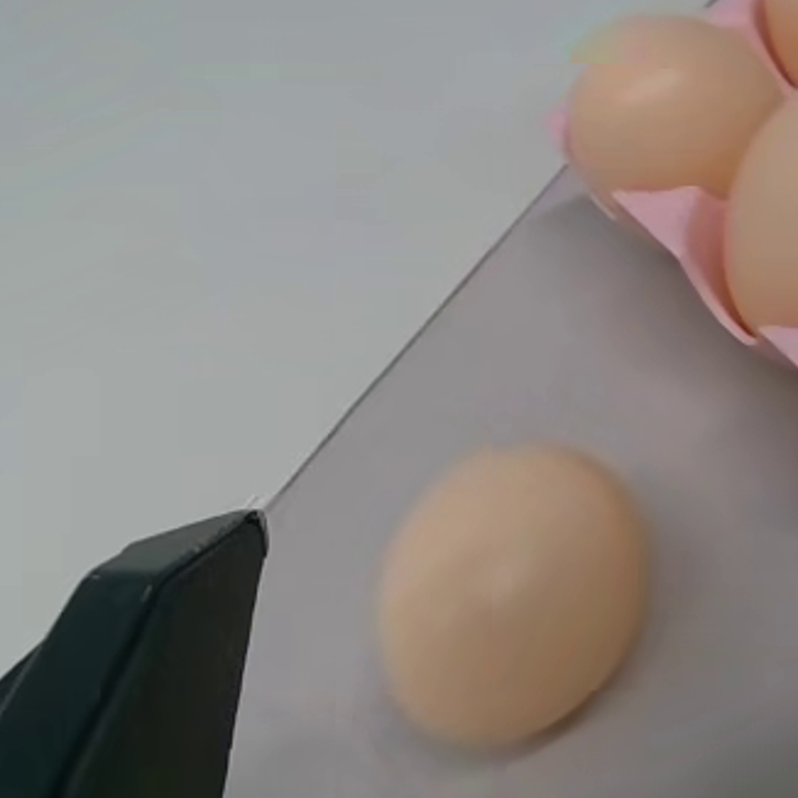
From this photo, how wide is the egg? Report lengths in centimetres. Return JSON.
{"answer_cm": 4.0}
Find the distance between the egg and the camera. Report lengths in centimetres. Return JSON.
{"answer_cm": 13.4}
